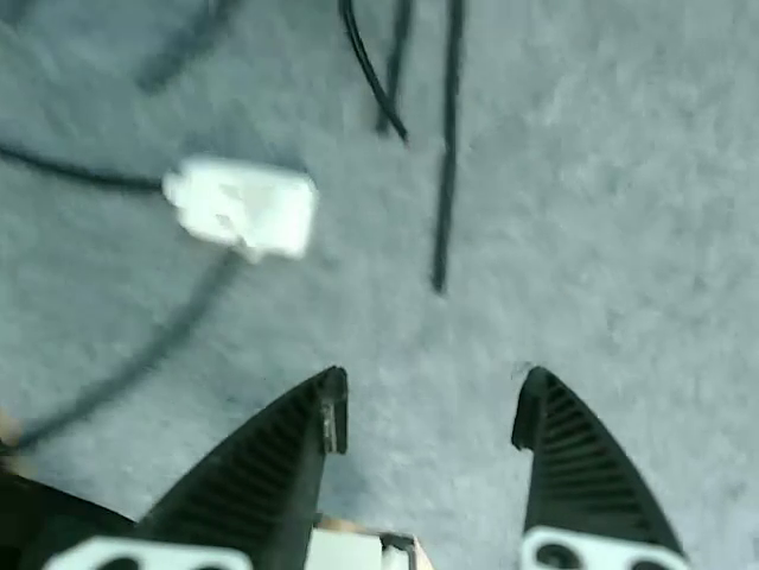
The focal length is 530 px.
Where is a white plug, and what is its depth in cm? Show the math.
Position in the image: (256, 208)
Endpoints: (165, 195), (311, 223)
Span in pixels = √((311 - 165)² + (223 - 195)²) = 149 px
Physical span ≈ 5.9 cm
Distance from the camera = focal length × physical span / span in pixels = 530 × 5.9 / 149 = 21.0 cm
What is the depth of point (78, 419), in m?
0.247
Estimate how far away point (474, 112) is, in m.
0.216
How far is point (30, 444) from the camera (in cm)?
25.0
